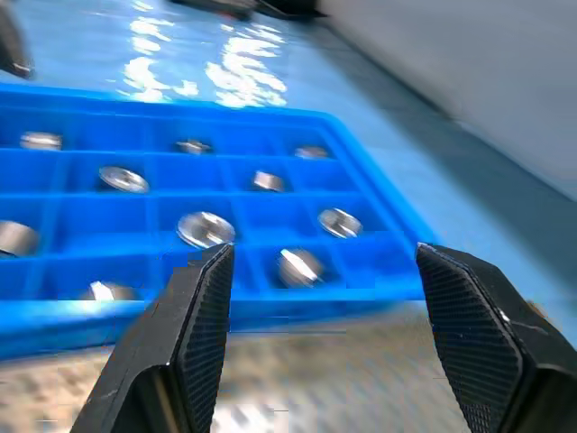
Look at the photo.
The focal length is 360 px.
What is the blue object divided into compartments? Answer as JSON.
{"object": "tray"}
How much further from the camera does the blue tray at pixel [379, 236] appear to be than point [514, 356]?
18.3 cm
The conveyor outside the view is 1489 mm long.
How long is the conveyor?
1489 mm
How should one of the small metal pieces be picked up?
Grip it gently by its sides
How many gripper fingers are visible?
Two
